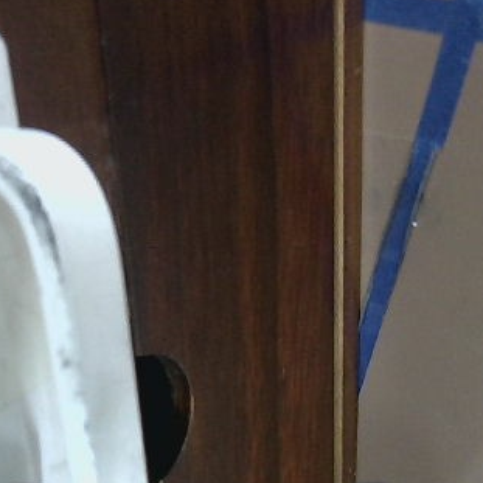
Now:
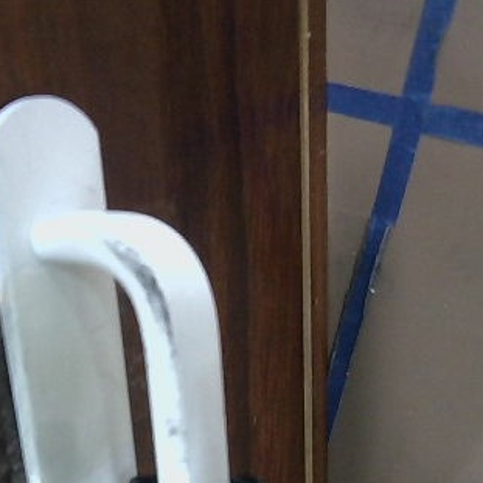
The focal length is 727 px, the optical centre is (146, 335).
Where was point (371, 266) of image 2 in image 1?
[414, 196]
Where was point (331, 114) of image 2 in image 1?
[369, 24]
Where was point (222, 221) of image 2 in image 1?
[251, 146]
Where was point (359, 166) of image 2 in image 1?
[401, 84]
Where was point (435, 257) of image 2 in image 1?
out of view
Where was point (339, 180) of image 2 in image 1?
[377, 101]
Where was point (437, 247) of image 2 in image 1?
out of view
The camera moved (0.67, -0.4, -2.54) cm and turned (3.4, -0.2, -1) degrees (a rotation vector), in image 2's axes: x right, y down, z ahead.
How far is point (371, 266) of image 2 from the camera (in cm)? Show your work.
Same point in image 1: (414, 196)
Lens distortion: small
With the camera's turn undone = (414, 196) rotated by (-3.4, 0.2, 1) degrees = (416, 245)
Parallax in x = 416 - 371 = 45 px
Pixels from centre = 416 - 146 = 270 px
Depth = (focal length * move right - pixels from centre * move ahead) / parallax = (727 * 0.67 - 270 * (-2.54)) / 45 = (487.09 - (-685.8)) / 45 = 1172.89 / 45 = 26.1 cm
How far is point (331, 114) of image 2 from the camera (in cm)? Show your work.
Same point in image 1: (369, 24)
Lens distortion: small
With the camera's turn undone = (369, 24) rotated by (-3.4, 0.2, 1) degrees = (372, 77)
Parallax in x = 372 - 331 = 41 px
Pixels from centre = 372 - 146 = 226 px
Depth = (focal length * move right - pixels from centre * move ahead) / parallax = (727 * 0.67 - 226 * (-2.54)) / 41 = (487.09 - (-574.04)) / 41 = 1061.13 / 41 = 25.9 cm
